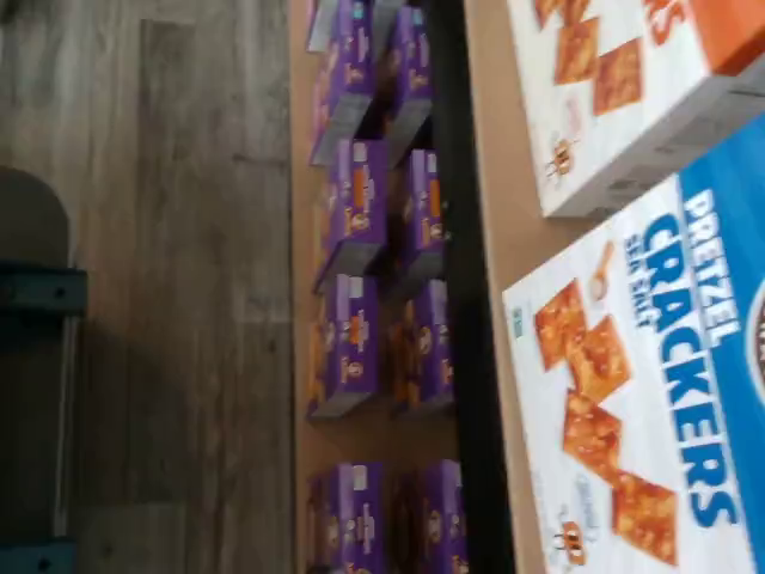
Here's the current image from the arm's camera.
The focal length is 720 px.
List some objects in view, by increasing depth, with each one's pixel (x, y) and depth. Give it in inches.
- white orange cracker box: [638, 348], 10.3 in
- white orange cracker box: [620, 96], 12.5 in
- purple snack box: [355, 519], 29.8 in
- purple snack box: [444, 516], 31.1 in
- purple snack box: [350, 324], 32.4 in
- purple snack box: [435, 373], 33.2 in
- purple snack box: [356, 233], 33.9 in
- purple snack box: [421, 255], 35.4 in
- purple snack box: [346, 79], 36.4 in
- purple snack box: [409, 56], 37.8 in

